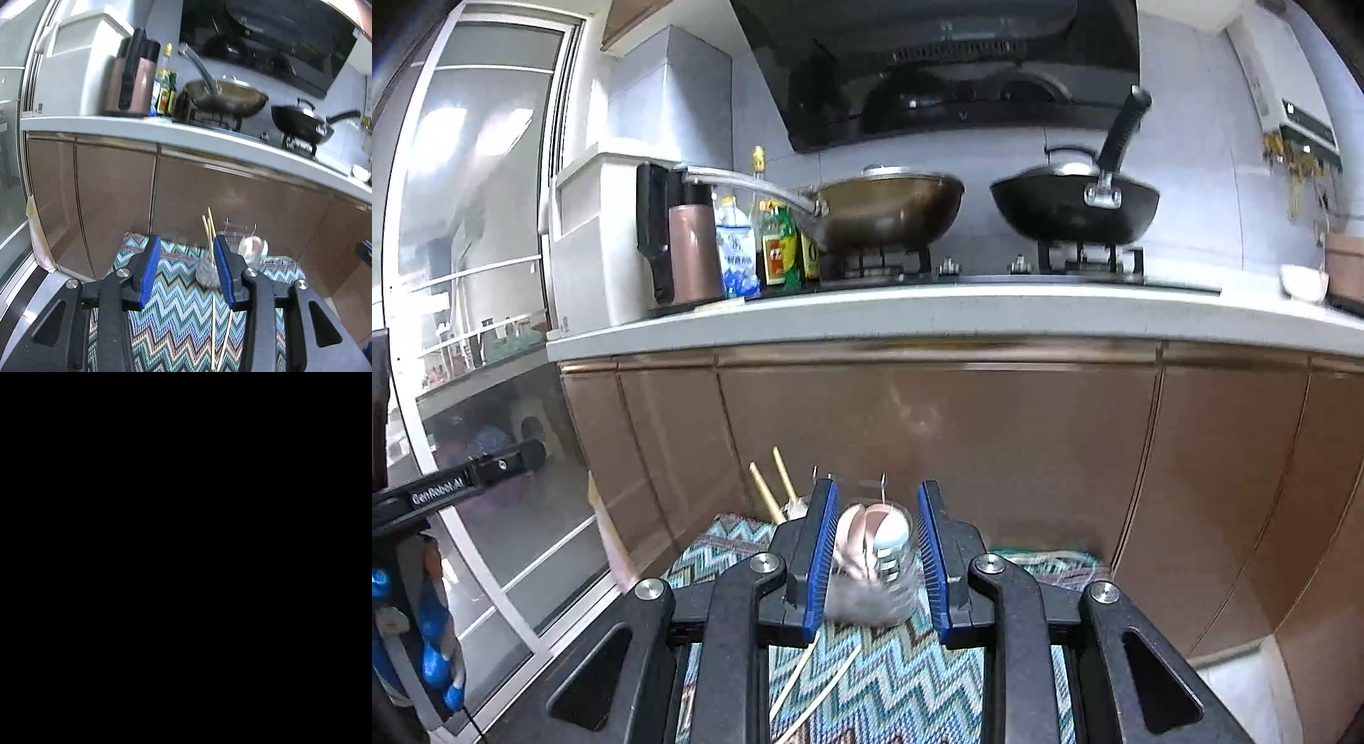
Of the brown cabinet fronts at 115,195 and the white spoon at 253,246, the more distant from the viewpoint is the brown cabinet fronts.
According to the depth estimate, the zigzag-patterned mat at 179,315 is 305 millimeters from the camera.
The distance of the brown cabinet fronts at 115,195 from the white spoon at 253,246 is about 393 millimeters.
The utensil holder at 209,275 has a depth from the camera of 370 millimeters.
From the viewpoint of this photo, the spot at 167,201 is 478 millimeters away.
